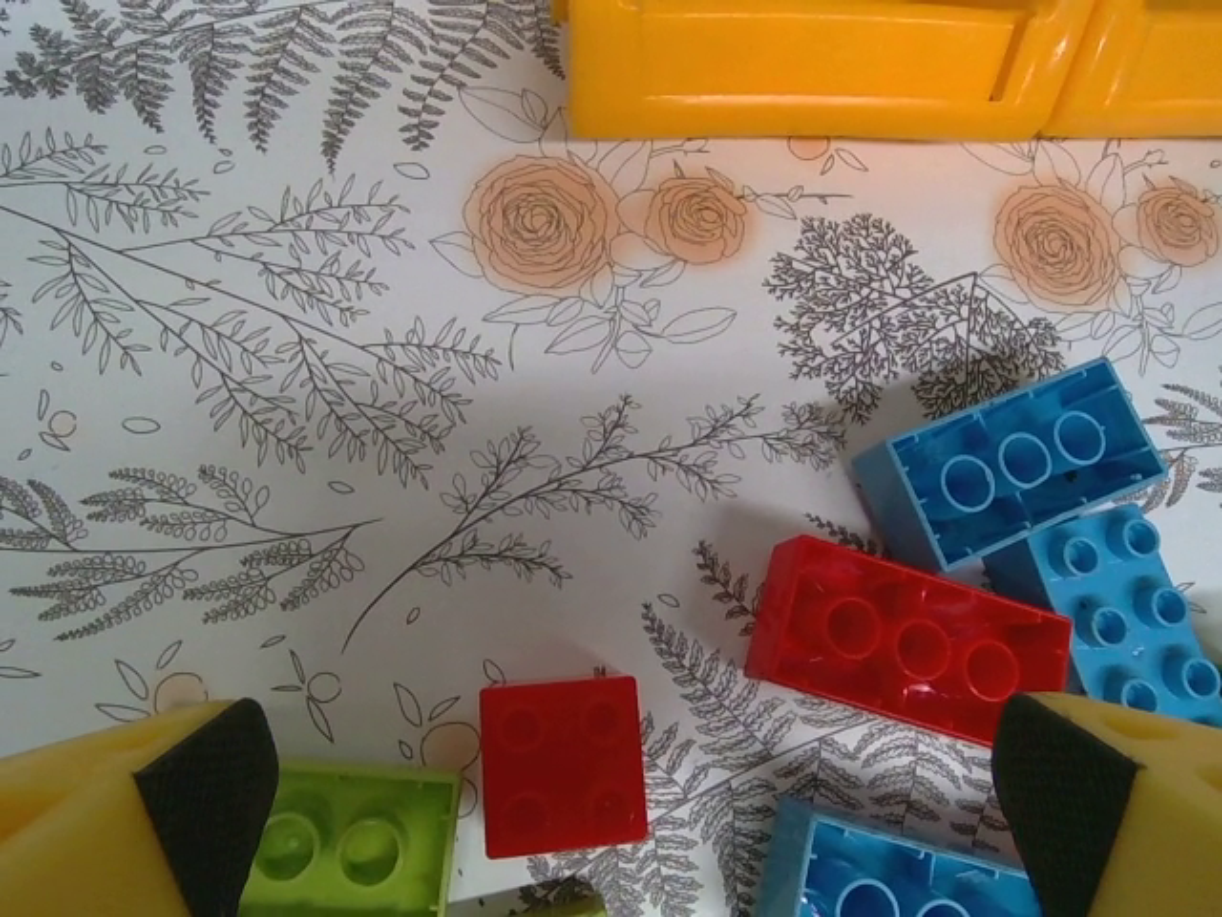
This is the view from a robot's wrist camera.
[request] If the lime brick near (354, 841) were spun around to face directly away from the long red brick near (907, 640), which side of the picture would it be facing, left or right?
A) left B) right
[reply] A
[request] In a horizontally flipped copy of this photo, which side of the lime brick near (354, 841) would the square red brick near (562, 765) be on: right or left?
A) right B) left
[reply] B
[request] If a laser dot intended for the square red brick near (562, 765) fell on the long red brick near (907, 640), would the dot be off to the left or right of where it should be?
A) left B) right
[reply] B
